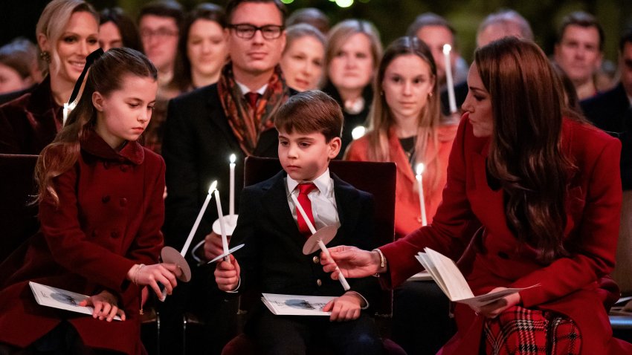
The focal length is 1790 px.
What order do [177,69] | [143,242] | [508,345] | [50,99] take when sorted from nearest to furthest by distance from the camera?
[508,345], [143,242], [50,99], [177,69]

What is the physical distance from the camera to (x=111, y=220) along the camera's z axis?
6.34m

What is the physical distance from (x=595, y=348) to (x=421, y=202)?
1.97 m

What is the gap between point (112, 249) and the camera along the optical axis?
6316mm

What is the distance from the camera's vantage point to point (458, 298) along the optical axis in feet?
17.4

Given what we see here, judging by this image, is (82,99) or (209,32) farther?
(209,32)

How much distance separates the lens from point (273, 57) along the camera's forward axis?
910 centimetres

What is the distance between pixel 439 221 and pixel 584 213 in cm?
71

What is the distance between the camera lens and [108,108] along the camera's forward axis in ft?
21.0

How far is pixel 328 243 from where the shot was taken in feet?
21.7

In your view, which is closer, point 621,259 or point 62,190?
point 62,190

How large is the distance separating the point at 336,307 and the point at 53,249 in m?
0.99

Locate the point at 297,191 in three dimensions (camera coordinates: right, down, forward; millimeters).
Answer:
(-71, 54, 6664)

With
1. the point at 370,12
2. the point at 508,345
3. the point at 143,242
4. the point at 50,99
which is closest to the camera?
the point at 508,345

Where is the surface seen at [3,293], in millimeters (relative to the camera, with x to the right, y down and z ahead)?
(-1062, 395, 6078)

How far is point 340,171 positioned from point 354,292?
2.82 ft

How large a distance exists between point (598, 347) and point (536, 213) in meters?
0.49

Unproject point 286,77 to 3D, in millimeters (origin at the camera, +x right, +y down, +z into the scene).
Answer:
(-196, -667, 11937)

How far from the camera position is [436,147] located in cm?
895

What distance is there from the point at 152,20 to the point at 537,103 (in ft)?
23.7

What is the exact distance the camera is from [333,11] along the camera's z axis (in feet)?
54.2

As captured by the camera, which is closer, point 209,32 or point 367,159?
point 367,159

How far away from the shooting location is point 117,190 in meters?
6.35
